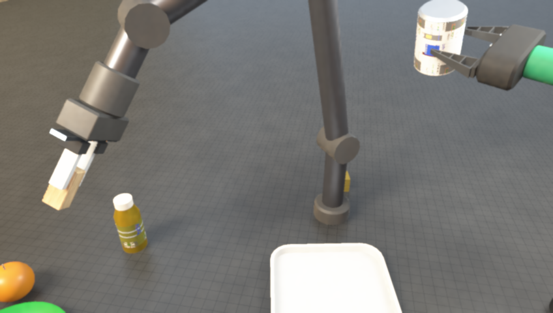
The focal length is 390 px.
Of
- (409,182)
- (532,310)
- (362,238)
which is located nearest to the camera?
(532,310)

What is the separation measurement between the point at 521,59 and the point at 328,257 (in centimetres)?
43.0

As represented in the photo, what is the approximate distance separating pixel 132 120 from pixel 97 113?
0.717 meters

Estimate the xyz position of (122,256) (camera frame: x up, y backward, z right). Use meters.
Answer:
(-0.180, -0.695, -0.277)

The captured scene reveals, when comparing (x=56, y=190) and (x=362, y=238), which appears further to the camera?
(x=362, y=238)

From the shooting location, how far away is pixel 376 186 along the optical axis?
34.15 inches

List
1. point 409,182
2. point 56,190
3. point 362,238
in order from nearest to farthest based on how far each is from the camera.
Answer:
1. point 56,190
2. point 362,238
3. point 409,182

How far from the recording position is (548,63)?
55.0 centimetres

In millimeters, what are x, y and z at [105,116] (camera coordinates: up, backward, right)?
(49, -475, -209)

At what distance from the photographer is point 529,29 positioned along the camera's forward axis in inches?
23.37

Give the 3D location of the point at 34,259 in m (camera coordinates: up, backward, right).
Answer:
(-0.183, -0.691, -0.431)

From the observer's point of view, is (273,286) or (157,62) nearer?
(273,286)

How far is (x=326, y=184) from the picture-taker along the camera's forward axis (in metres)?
0.732

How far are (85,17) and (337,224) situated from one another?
84.72 inches

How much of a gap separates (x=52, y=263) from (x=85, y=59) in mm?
1189

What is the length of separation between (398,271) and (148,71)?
3.974ft

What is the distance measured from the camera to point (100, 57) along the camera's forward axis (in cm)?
163.9

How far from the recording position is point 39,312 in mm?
583

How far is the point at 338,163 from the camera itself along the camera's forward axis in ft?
2.285

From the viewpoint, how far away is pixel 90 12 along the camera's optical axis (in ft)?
7.767

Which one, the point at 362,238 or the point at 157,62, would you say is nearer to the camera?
the point at 362,238

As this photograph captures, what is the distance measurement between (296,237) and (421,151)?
1.482ft

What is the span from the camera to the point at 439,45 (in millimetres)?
638
